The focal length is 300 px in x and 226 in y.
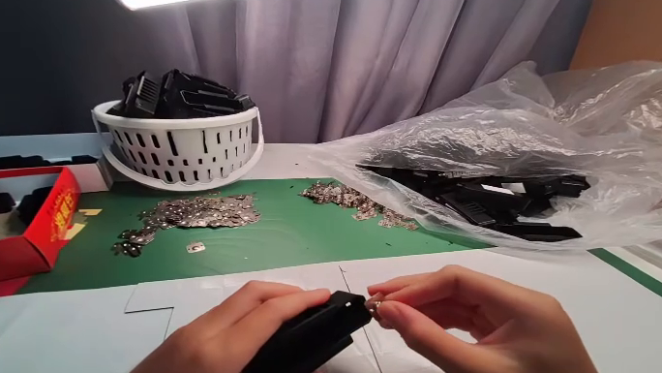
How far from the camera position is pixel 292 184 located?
0.400 metres

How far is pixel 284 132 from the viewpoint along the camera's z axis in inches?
22.97

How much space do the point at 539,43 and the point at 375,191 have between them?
468 mm

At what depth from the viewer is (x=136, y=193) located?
1.191 feet

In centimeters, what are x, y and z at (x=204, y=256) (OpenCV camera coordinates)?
(-10.9, 8.0, 25.6)

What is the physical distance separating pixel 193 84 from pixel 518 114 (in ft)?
1.155

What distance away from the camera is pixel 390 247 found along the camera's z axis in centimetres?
28.7

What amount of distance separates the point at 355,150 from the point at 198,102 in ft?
0.635

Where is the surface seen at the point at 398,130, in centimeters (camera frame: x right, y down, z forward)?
(8.5, -9.3, 38.4)

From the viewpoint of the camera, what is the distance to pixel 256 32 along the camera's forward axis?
408 millimetres

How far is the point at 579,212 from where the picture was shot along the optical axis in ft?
1.042

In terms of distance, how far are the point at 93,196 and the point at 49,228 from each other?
0.400 ft

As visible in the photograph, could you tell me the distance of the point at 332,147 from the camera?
0.397m

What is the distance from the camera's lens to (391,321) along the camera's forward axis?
0.130 m

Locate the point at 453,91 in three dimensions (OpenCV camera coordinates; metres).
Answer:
(0.213, -0.219, 0.533)

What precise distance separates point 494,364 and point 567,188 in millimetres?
291

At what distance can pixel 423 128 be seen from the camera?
0.358 metres

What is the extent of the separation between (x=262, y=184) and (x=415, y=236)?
0.209m
